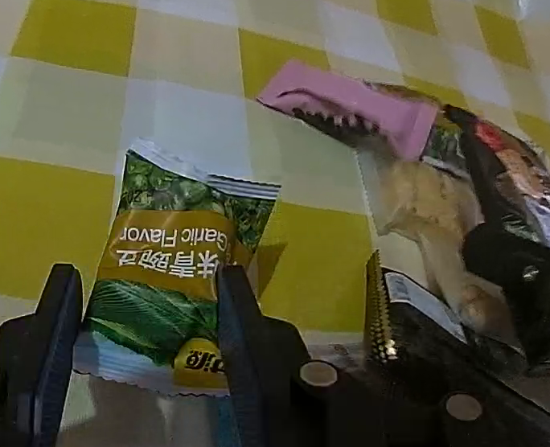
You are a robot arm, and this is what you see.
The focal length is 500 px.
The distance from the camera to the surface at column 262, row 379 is 8.4 centimeters.
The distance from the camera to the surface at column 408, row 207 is 22.4 centimeters.
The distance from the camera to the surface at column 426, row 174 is 22.8 centimeters.
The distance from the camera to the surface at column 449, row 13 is 36.7 centimeters.
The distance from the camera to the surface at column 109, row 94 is 20.5 centimeters.
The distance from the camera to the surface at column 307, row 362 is 8.7 centimeters.
